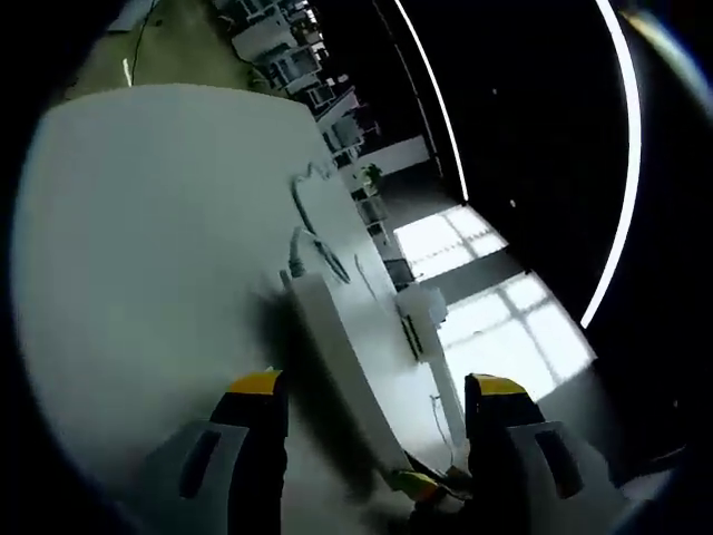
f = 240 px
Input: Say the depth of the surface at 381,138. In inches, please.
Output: Estimated at 209.5 inches.
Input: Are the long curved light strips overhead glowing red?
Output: No, they're glowing white.
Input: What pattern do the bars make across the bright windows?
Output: The bars divide the windows into a grid of panes.
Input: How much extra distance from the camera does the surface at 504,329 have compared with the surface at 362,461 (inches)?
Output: Roughly 93.0 inches farther from the camera.
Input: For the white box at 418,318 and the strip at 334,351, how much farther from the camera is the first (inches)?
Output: About 40.7 inches.
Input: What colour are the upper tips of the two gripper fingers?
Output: The tips are yellow-orange.
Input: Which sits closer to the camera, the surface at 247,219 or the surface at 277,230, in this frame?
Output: It looks like the surface at 247,219 is nearer.
